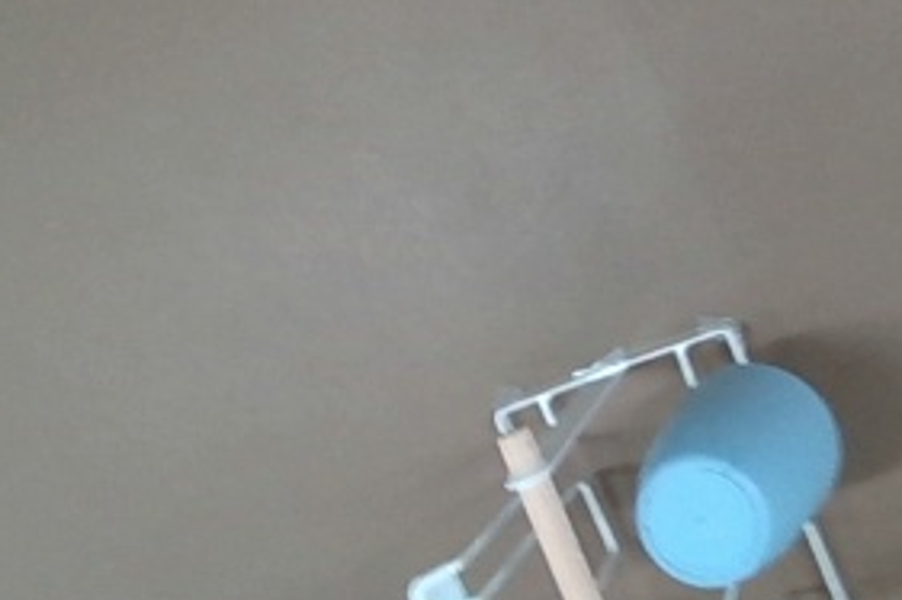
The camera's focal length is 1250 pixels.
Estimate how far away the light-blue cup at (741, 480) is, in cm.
48.8
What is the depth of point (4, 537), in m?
0.744
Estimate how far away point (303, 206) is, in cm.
66.9
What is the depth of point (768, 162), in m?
0.607
